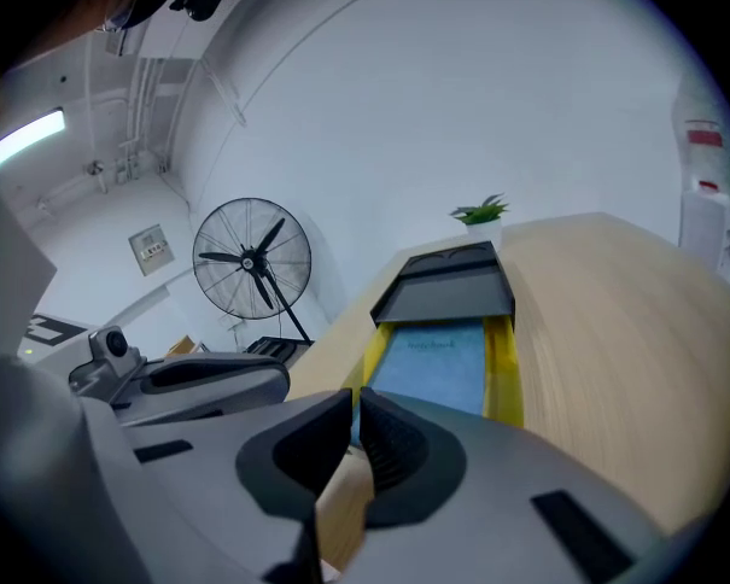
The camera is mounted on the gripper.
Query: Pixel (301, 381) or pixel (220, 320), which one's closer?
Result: pixel (301, 381)
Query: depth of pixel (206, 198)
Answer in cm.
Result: approximately 145.4 cm
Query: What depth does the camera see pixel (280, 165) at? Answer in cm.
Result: approximately 95.6 cm
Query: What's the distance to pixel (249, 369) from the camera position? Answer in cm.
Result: approximately 9.7 cm
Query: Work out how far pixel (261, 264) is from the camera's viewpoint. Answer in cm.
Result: approximately 102.9 cm
